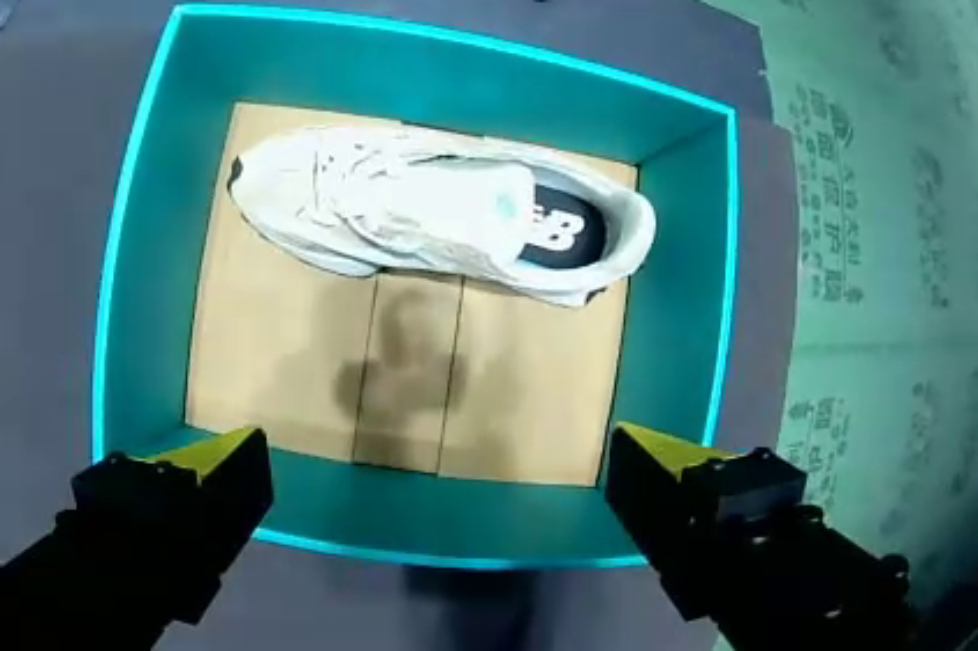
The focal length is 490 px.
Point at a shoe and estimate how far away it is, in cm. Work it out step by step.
Pixel: (441, 211)
Opposite edges: (434, 272), (453, 132)
Span in pixels = √((453 - 434)² + (272 - 132)²) = 141 px
Actual span ≈ 8.9 cm
Depth = focal length · actual span / span in pixels = 490 · 8.9 / 141 = 30.9 cm
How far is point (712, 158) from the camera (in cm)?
28.9
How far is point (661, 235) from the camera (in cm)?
35.2
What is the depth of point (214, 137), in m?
0.348
